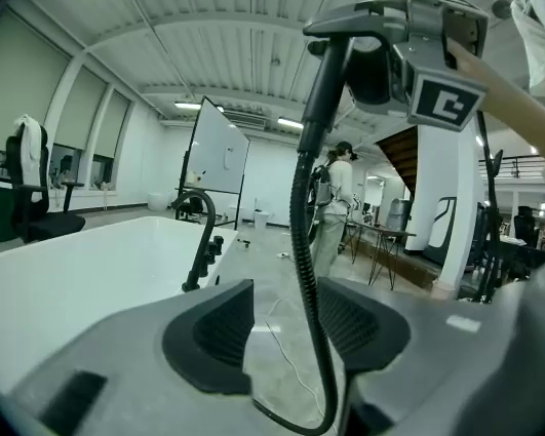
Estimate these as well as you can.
whiteboard in frame:
yes
depth reading for the spot at (287, 291) (m):
1.47
standing person (x, y):
(336, 197)
